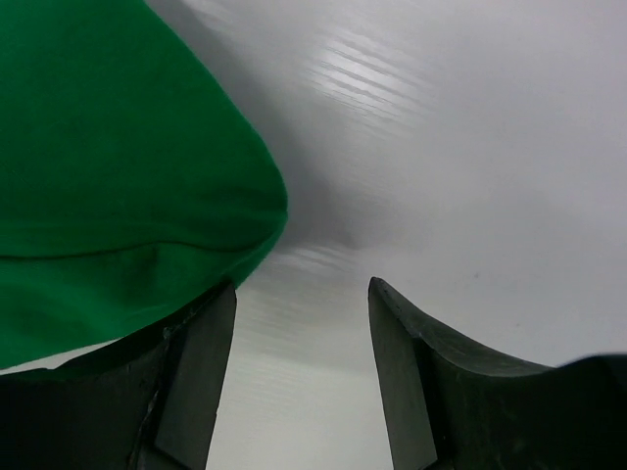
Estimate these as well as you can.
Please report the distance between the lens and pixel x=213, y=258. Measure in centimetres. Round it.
about 15 cm
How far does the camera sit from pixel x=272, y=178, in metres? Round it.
about 0.14 m
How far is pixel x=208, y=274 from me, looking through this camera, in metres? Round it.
about 0.15 m
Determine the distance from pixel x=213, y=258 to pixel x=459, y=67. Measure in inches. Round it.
about 5 in
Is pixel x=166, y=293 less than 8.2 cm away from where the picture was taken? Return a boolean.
false
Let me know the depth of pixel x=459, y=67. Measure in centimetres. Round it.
about 14 cm
